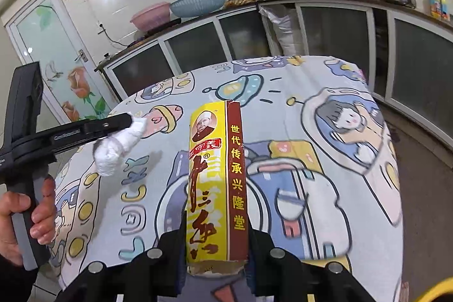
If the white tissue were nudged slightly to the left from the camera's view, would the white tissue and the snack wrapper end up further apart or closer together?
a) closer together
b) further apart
b
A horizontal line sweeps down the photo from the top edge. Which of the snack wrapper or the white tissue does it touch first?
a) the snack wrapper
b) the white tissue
b
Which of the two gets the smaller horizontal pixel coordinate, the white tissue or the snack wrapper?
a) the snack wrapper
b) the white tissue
b
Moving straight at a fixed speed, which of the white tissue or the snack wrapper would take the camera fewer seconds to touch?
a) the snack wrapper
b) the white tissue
a
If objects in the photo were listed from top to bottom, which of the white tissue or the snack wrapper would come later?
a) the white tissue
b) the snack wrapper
b
